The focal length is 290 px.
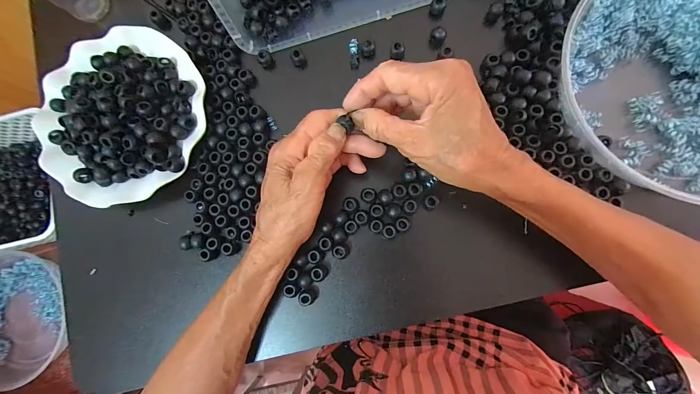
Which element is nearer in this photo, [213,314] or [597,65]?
[213,314]

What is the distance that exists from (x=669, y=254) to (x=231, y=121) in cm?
35.7

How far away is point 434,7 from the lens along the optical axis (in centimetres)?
29.7

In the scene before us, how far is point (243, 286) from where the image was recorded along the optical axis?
23.6 cm

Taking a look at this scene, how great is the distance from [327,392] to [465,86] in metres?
0.325

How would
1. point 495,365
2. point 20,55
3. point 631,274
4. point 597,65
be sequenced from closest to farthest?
point 631,274 < point 597,65 < point 495,365 < point 20,55

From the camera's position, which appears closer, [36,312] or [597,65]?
[597,65]

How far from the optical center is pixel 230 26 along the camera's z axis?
10.97 inches

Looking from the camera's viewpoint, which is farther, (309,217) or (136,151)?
(136,151)

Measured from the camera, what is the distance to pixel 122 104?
27.4cm

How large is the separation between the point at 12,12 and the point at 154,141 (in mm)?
387

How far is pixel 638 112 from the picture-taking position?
0.882ft

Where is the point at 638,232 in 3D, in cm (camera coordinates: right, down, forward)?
(17.9, 2.2, 18.3)

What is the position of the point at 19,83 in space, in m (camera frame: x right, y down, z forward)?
(-0.514, -0.176, 0.456)

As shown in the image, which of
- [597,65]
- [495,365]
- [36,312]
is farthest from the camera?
[36,312]

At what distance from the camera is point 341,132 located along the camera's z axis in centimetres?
23.7

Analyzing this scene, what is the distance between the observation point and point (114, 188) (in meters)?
0.295

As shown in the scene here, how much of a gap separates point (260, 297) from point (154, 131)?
0.186m

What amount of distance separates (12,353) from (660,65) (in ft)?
3.501

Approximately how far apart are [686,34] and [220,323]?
1.558 ft

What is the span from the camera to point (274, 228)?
0.222 meters

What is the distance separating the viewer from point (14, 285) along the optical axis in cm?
55.1

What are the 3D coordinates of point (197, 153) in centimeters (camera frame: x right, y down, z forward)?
(-15.4, -4.4, 29.6)
